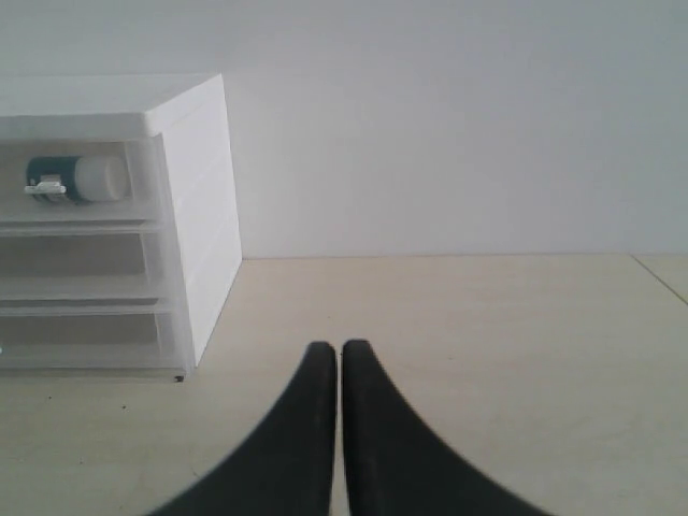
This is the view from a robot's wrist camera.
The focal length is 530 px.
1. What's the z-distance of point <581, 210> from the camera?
657 mm.
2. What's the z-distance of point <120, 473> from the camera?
378 mm.
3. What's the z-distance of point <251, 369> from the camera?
483 mm.
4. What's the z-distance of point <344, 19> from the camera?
576 mm.
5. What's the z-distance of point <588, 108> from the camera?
607 mm.
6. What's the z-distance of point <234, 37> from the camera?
587 mm.
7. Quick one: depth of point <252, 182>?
654 mm.
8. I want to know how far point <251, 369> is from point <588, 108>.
467 mm.
